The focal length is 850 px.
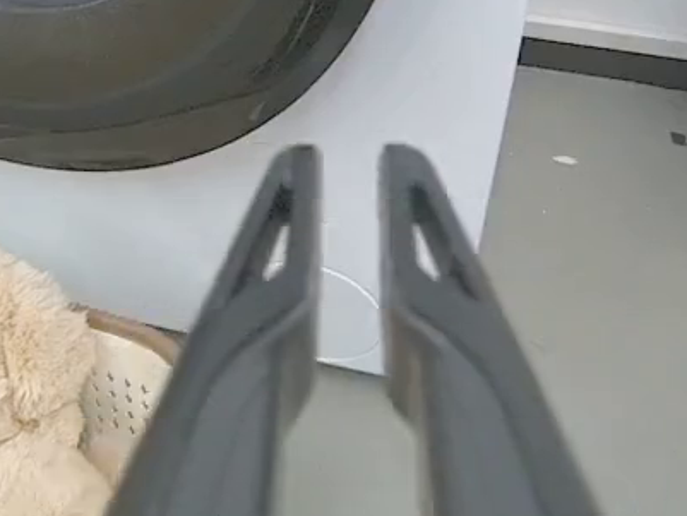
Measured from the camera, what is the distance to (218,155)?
54.5 cm

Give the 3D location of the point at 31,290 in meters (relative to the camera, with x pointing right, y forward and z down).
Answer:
(-0.189, 0.517, 0.018)

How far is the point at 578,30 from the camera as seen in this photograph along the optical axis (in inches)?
38.15

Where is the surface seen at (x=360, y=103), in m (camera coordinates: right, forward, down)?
(0.010, 0.488, -0.092)

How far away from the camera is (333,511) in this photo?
63.9 cm

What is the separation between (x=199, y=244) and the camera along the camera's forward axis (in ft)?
2.009

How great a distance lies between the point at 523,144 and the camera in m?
0.930

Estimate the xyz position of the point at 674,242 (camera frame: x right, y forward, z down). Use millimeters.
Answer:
(326, 837, -18)

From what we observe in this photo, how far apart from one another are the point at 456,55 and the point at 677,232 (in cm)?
48.7

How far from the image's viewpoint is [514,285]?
31.08 inches

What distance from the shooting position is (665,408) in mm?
709

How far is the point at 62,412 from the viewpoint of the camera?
556 mm

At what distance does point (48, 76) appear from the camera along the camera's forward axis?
48.7cm
